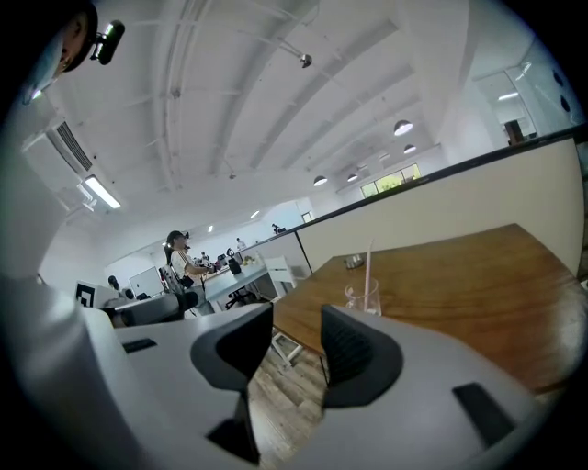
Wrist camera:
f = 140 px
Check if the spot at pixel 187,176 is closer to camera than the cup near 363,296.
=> No.
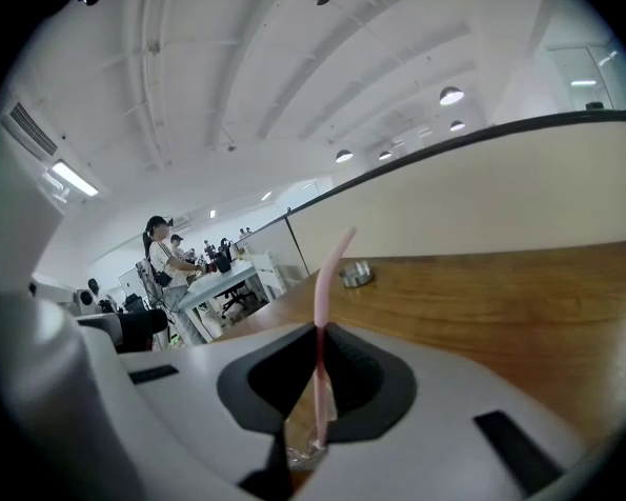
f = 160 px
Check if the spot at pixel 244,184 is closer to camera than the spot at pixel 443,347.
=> No.
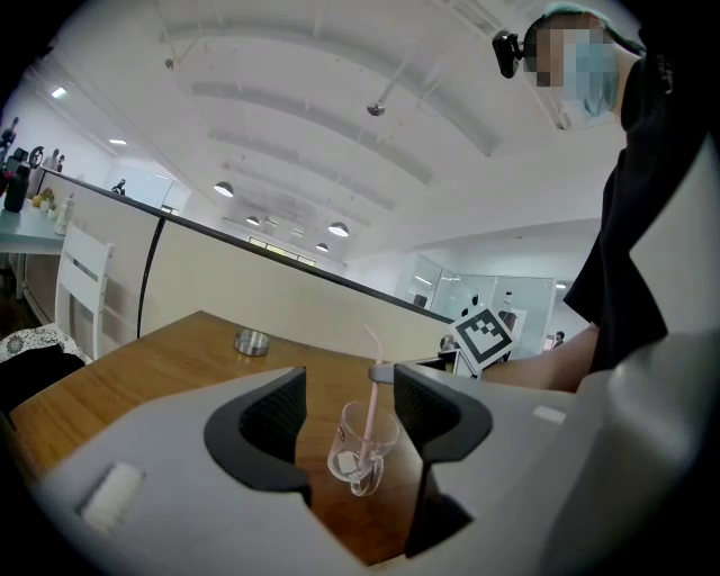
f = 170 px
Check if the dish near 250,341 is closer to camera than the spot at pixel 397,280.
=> Yes.
